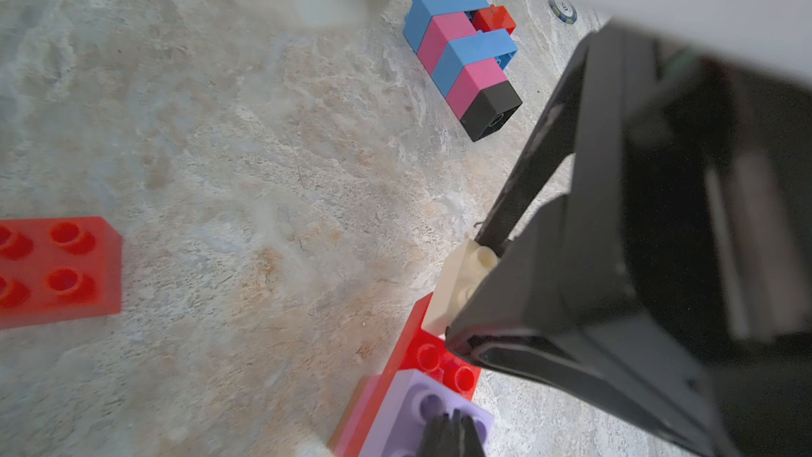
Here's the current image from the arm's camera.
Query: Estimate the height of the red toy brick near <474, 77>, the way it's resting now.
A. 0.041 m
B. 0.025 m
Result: B
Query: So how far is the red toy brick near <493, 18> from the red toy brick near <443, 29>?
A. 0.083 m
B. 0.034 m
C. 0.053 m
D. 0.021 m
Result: C
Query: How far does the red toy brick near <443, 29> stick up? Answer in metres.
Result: 0.024 m
